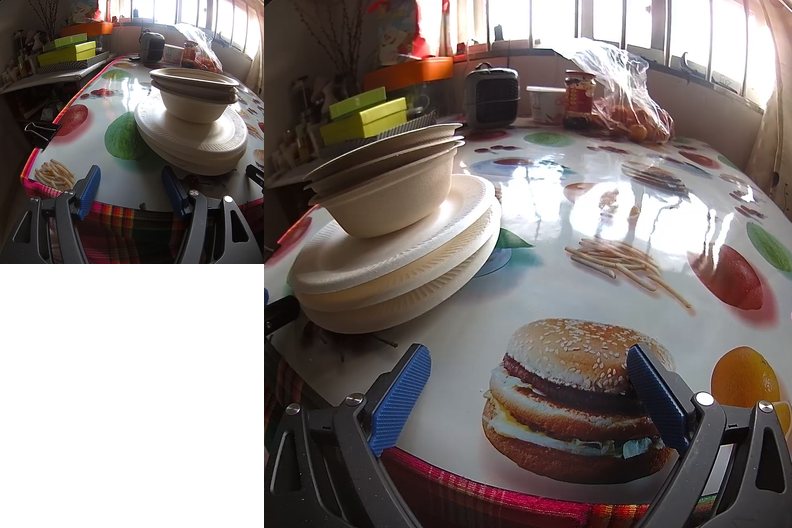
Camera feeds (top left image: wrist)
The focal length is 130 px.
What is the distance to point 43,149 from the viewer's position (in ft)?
0.460

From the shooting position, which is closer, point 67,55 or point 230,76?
point 67,55

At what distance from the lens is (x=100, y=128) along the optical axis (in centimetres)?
17.1

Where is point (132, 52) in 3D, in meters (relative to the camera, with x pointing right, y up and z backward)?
(0.002, 0.510, -0.685)

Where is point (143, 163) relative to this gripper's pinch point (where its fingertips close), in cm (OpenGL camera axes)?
(1.4, 0.5, -0.3)

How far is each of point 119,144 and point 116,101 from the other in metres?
0.101

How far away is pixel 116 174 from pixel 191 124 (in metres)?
0.111

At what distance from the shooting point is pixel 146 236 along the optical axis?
0.277 feet

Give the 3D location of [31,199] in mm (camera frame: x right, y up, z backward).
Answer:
(-72, -48, -58)

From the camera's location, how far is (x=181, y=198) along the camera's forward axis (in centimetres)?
6.8

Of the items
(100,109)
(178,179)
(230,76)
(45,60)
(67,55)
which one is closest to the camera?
(178,179)

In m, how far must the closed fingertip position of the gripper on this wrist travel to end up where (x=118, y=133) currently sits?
0.054

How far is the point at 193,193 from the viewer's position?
0.231 feet

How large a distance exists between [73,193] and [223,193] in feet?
0.485

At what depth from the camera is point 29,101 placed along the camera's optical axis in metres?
0.616

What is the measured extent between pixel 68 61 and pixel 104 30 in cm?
28.2

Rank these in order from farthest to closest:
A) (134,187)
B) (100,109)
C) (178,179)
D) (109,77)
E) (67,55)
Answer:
(67,55)
(109,77)
(100,109)
(134,187)
(178,179)

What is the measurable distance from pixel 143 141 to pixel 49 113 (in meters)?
0.638

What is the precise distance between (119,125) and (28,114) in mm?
787

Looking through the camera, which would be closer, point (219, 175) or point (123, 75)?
point (219, 175)

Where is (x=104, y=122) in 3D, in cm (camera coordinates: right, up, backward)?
(-4.0, 1.4, -17.9)

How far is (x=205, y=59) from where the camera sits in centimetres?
44.7

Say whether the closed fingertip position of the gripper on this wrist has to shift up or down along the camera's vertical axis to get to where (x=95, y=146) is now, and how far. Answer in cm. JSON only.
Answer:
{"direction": "up", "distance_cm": 2.2}

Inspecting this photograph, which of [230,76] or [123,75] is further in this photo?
[230,76]

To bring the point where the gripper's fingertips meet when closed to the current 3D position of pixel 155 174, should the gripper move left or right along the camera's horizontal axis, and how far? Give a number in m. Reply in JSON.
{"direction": "right", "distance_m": 0.027}

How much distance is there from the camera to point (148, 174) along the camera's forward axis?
0.123 m

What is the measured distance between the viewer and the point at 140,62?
457 mm
